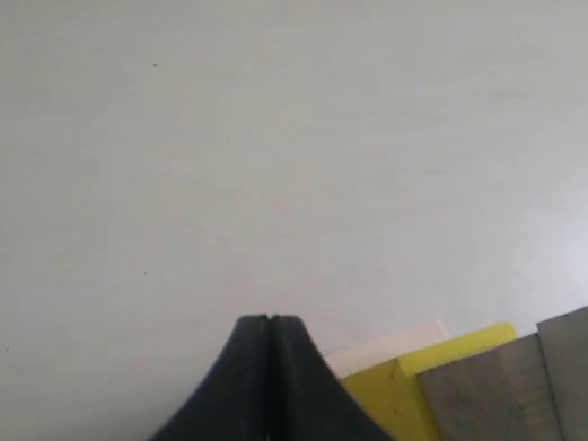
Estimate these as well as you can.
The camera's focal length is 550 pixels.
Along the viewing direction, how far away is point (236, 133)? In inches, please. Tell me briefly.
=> 15.8 inches or so.
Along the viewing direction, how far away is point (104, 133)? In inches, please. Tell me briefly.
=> 14.4 inches or so.
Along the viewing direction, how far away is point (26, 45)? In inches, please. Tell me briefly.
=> 14.7 inches or so.
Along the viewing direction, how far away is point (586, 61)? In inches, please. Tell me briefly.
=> 22.6 inches or so.
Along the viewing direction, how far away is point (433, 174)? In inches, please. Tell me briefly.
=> 17.7 inches or so.
